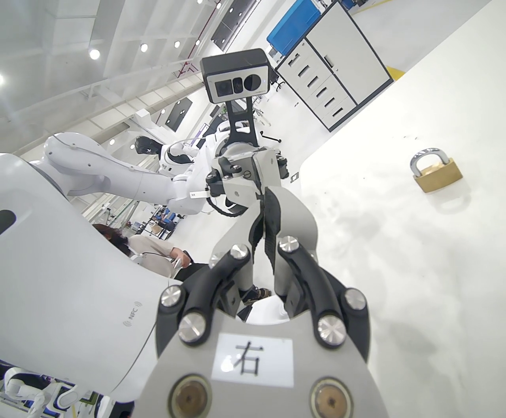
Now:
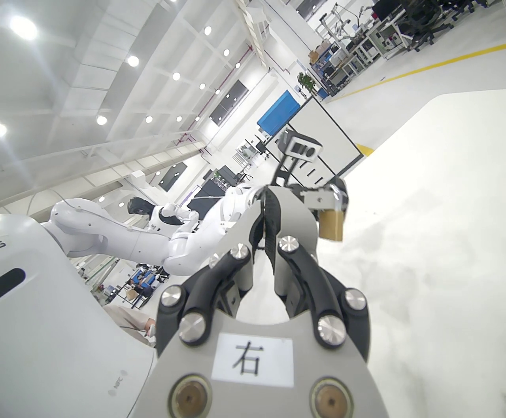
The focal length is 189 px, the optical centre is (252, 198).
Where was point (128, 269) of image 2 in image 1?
[150, 207]
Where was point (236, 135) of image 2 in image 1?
hidden
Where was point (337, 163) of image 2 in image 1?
[361, 91]
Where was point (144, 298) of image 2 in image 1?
[168, 232]
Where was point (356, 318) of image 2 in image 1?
on the gripper
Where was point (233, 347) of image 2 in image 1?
on the gripper
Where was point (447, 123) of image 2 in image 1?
out of view
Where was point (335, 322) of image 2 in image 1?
on the gripper
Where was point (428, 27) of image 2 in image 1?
out of view
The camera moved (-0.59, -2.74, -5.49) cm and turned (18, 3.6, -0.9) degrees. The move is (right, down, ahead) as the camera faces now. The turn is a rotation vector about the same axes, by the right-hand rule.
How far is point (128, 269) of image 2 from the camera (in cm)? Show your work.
Same point in image 1: (150, 207)
Lens distortion: too large to triangulate
Depth ~ 592.4 cm
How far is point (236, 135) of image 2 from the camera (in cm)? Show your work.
Same point in image 1: hidden, so can't triangulate
Depth ~ 694.0 cm
